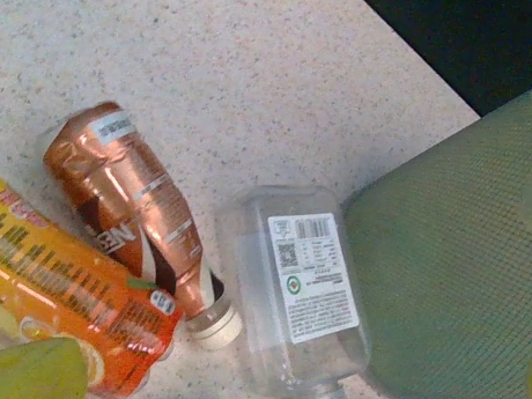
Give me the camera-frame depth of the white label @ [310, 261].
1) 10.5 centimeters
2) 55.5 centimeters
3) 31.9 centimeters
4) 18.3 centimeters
3
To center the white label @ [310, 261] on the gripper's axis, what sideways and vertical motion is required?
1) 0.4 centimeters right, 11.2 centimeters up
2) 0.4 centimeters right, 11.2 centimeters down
2
